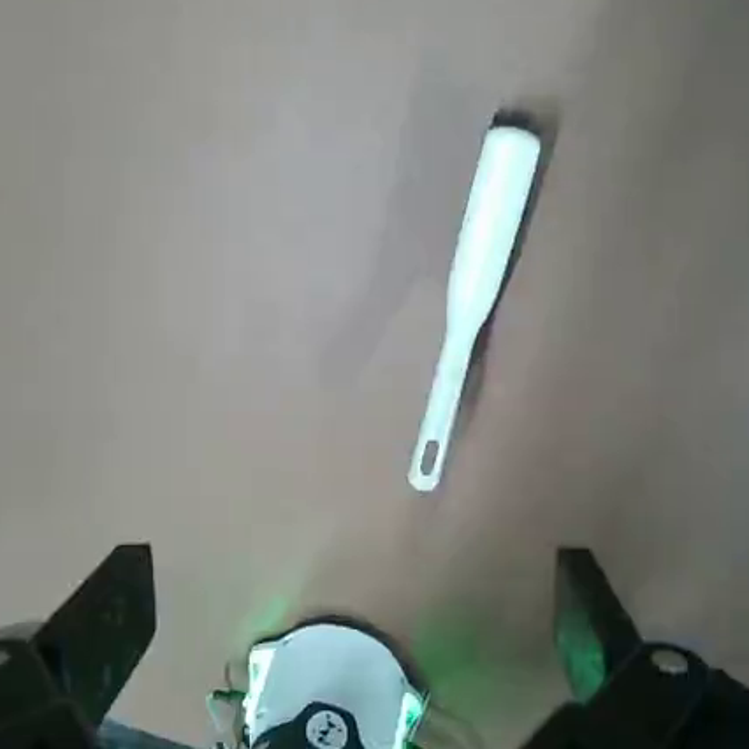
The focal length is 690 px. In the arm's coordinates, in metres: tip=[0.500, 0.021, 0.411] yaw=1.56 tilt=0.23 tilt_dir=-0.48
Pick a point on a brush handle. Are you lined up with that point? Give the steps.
Brush handle: at (436, 428)
Going straight down, the gripper lands at: (448, 231)
Gap right in the image ~ -0.003 m
Gap up in the image ~ -0.137 m
Image right, in the arm's axes = (cos(yaw), sin(yaw)) = (cos(1.56), sin(1.56)) = (0.011, 1.000)
Image up, in the arm's axes = (-sin(yaw), cos(yaw)) = (-1.000, 0.011)
Move = gap right * image right + gap up * image up = -0.003 * (0.011, 1.000) + (-0.137) * (-1.000, 0.011) = (0.137, -0.005) m
Goal = tip + move = (0.500, 0.021) + (0.137, -0.005) = (0.637, 0.016) m
Length of the move = sqrt(0.137**2 + (-0.005)**2) = 0.137 m
Lined up (within 0.02 m)? 0.137 >= 0.02, so no
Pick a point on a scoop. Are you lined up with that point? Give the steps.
Scoop: at (510, 150)
Going straight down, the gripper lands at: (448, 231)
Gap right in the image ~ 0.044 m
Gap up in the image ~ 0.066 m
Image right, in the arm's axes = (cos(yaw), sin(yaw)) = (cos(1.56), sin(1.56)) = (0.011, 1.000)
Image up, in the arm's axes = (-sin(yaw), cos(yaw)) = (-1.000, 0.011)
Move = gap right * image right + gap up * image up = 0.044 * (0.011, 1.000) + 0.066 * (-1.000, 0.011) = (-0.066, 0.045) m
Goal = tip + move = (0.500, 0.021) + (-0.066, 0.045) = (0.434, 0.066) m
Length of the move = sqrt((-0.066)**2 + 0.045**2) = 0.080 m
Lined up (within 0.02 m)? 0.080 >= 0.02, so no
